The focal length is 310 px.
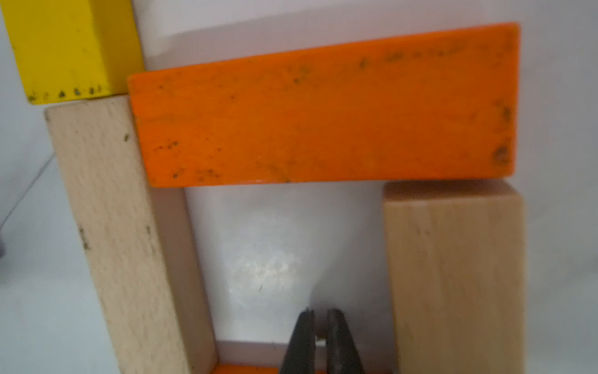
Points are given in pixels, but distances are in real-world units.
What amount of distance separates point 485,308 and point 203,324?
0.085 meters

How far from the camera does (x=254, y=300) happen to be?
10.7 centimetres

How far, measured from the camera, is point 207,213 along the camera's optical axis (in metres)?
0.102

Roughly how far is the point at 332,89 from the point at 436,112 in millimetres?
23

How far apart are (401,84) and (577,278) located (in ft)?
0.223

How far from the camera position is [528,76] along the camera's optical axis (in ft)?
0.217

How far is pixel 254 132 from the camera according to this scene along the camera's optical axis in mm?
74

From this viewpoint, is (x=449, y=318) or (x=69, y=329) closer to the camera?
(x=449, y=318)

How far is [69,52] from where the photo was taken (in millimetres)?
81

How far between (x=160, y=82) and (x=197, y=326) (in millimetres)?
72

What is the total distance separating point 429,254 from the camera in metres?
0.072

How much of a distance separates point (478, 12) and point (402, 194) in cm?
4.3

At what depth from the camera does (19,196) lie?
12.2 cm

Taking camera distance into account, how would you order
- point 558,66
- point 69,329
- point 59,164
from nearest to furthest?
point 558,66 → point 59,164 → point 69,329

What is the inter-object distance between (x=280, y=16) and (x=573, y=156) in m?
0.079

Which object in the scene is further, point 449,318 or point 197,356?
point 197,356

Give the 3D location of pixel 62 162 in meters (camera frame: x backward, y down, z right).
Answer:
(-0.092, -0.007, -0.067)

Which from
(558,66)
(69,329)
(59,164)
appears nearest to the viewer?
(558,66)

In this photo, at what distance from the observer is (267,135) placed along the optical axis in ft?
0.242

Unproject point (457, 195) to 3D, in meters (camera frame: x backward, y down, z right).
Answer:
(-0.067, 0.001, 0.036)

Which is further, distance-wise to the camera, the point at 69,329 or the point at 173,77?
the point at 69,329

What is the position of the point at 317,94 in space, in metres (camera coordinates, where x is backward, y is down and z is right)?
(-0.068, -0.020, 0.004)

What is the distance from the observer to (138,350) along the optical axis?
108 millimetres
